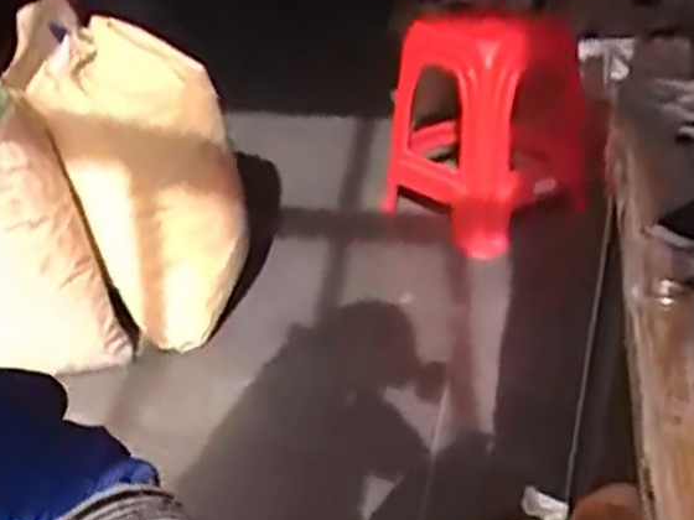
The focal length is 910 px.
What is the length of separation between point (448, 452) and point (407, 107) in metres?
1.055

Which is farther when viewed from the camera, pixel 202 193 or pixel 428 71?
pixel 428 71

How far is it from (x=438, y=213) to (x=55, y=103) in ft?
3.181

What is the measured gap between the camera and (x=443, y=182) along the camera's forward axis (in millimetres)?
2177

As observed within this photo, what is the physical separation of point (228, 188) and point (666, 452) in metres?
1.367

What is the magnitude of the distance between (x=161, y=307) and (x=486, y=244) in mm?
768

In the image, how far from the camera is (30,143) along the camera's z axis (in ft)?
5.418

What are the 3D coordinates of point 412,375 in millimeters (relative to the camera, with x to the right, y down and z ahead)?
(117, 209, 1638)

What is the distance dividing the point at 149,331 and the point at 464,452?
64.4 centimetres

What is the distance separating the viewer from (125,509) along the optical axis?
266 mm

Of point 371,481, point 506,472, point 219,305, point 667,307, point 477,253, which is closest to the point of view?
point 667,307

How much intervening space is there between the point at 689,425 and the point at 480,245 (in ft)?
5.424

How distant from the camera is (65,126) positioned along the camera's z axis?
68.09 inches

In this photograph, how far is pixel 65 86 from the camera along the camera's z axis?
1.799 meters

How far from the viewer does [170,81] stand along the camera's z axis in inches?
70.13

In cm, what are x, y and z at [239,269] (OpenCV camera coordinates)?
(-21.8, 1.9, 185.6)

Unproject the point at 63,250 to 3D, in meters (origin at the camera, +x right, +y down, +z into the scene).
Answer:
(-0.526, -0.017, 1.689)

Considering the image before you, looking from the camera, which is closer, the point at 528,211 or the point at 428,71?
the point at 528,211

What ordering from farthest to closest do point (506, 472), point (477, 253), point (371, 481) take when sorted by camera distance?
point (477, 253)
point (506, 472)
point (371, 481)

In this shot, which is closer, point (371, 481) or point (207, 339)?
point (371, 481)

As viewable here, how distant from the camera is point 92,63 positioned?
1800 mm

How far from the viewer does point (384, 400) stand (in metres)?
1.612

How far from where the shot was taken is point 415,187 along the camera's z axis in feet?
7.459
